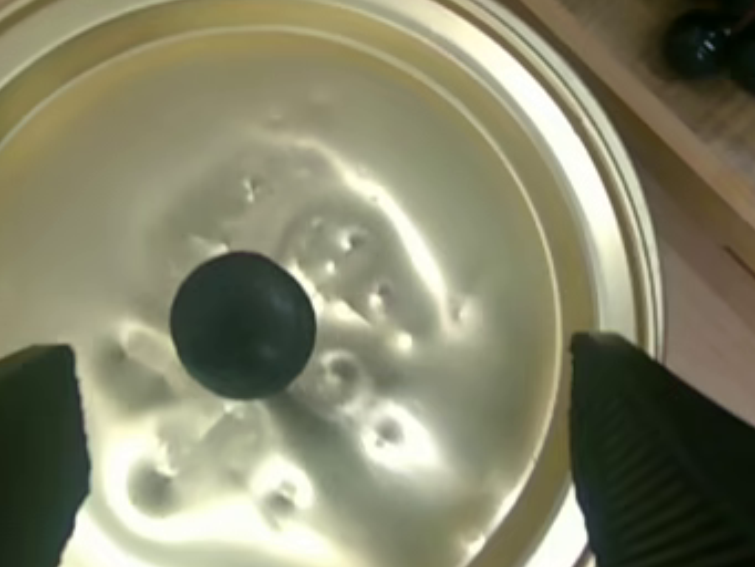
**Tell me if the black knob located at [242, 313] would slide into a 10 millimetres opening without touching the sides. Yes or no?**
no

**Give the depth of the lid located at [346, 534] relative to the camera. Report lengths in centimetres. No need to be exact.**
17 centimetres.

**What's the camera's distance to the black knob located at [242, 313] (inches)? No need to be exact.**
Maybe 6 inches.

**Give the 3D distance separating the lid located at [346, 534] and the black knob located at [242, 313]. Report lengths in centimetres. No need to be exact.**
The distance is about 5 centimetres.

